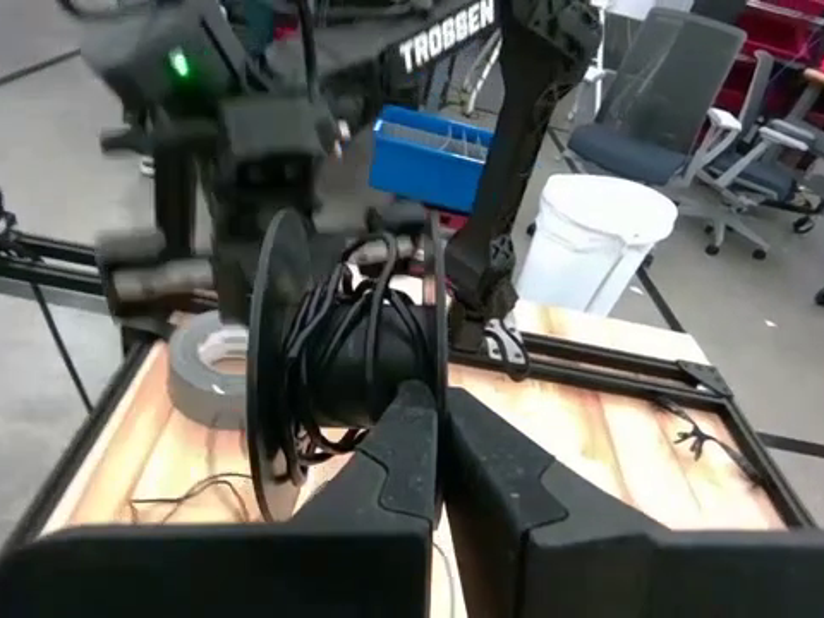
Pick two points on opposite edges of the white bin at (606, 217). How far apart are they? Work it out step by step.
True size ≈ 35.5 cm
Edge pixels: (537, 229), (642, 257)
Size in the image = √((642 - 537)² + (257 - 229)²) = 109 px
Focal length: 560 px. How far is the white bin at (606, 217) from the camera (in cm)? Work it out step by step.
Distance from the camera = focal length × true size / size in the image = 560 × 35.5 / 109 = 182.4 cm
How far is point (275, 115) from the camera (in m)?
0.278
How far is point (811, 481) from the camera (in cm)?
186.9
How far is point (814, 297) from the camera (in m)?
3.074
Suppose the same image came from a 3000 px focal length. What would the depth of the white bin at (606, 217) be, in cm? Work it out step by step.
Distance from the camera = focal length × true size / size in the image = 3000 × 35.5 / 109 = 977.1 cm
